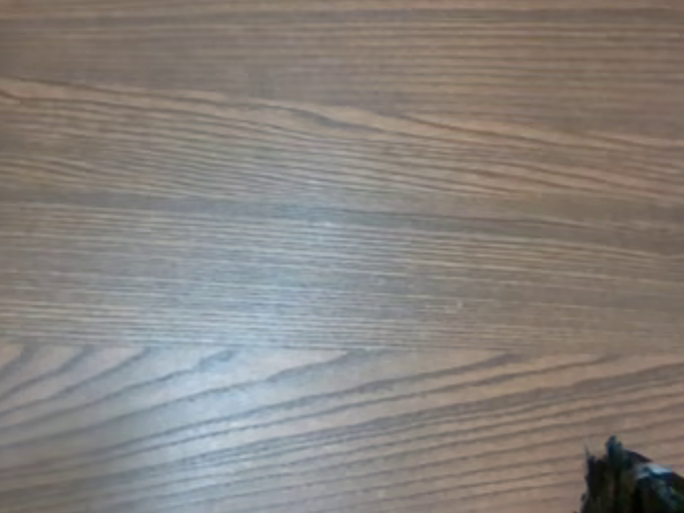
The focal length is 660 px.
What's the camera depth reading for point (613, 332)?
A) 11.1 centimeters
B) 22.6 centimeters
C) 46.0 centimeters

C) 46.0 centimeters

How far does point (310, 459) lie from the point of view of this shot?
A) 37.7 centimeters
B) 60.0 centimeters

A) 37.7 centimeters

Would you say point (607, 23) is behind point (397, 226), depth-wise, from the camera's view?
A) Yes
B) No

A) Yes

